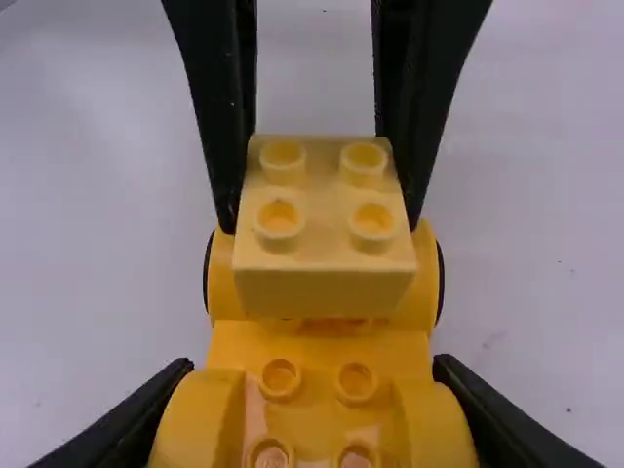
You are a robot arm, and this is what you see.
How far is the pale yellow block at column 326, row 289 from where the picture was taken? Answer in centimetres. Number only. 7.0
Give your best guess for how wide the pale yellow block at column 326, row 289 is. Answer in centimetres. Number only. 3.2
